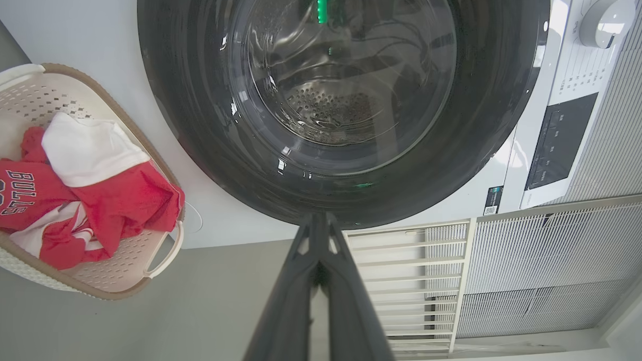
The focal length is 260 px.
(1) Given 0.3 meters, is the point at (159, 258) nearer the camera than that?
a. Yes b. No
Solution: b
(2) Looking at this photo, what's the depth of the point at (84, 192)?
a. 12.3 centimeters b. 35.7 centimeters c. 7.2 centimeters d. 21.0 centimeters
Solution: b
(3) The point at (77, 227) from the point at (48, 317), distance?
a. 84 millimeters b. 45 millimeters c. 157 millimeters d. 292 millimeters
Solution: c
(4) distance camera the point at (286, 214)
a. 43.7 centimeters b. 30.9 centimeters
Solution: a
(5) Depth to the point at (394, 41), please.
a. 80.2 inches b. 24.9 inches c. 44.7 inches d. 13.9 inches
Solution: d
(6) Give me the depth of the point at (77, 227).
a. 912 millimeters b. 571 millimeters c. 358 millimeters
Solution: c
